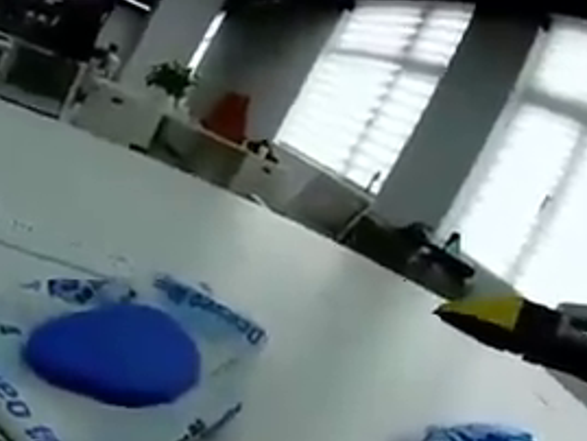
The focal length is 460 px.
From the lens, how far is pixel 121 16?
5.335 meters

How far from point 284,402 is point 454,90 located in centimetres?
325.9

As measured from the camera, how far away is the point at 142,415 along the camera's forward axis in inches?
7.43

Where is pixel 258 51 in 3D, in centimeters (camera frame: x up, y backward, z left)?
(221.2, -574.1, 39.6)

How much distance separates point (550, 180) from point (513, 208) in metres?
0.288

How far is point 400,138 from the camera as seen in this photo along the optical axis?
3.472 metres

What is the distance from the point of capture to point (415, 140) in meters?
3.304

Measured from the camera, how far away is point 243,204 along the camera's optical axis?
102.3cm

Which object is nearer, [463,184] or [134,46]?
[463,184]

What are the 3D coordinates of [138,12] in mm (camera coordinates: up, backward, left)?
(2781, -5364, 1903)

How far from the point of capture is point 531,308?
8.61 inches

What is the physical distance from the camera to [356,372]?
43.8 cm

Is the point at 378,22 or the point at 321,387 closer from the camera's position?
the point at 321,387

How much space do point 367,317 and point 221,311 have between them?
383mm

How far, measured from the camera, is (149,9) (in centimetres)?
529.3

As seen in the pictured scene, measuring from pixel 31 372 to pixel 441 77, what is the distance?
3.574 m

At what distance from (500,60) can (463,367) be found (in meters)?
2.783

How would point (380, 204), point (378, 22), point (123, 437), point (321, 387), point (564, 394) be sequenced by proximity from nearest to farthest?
point (123, 437)
point (321, 387)
point (564, 394)
point (380, 204)
point (378, 22)

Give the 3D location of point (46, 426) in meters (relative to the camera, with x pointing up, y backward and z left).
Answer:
(-0.078, -0.145, 0.093)

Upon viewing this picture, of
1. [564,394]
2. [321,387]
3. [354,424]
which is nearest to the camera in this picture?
[354,424]

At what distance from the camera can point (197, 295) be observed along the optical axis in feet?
1.097

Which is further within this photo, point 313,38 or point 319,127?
point 313,38

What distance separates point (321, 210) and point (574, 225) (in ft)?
4.752
